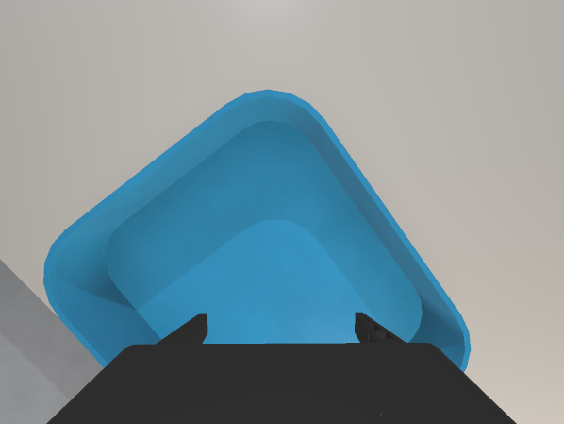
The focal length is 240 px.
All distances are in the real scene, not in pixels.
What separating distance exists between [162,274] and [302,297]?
0.120 meters

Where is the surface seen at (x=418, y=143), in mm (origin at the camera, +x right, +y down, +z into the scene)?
(113, -57, 201)

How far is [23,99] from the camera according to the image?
194 millimetres

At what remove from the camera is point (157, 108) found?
0.196 metres

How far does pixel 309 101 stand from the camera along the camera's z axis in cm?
19.8

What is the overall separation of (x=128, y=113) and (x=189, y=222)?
9.8 centimetres

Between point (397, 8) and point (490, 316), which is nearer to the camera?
point (397, 8)

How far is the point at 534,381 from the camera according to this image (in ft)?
0.724

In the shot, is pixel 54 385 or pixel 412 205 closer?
pixel 412 205

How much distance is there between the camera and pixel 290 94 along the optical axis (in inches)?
5.76

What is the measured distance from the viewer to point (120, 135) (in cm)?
19.8

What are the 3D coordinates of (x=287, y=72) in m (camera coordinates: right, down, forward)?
(0.004, -0.111, 0.196)

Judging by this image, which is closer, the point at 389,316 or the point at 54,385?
the point at 389,316

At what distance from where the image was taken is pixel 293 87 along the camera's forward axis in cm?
19.7

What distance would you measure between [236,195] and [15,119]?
184 mm

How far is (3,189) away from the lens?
0.200m

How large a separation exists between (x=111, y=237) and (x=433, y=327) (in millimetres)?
274
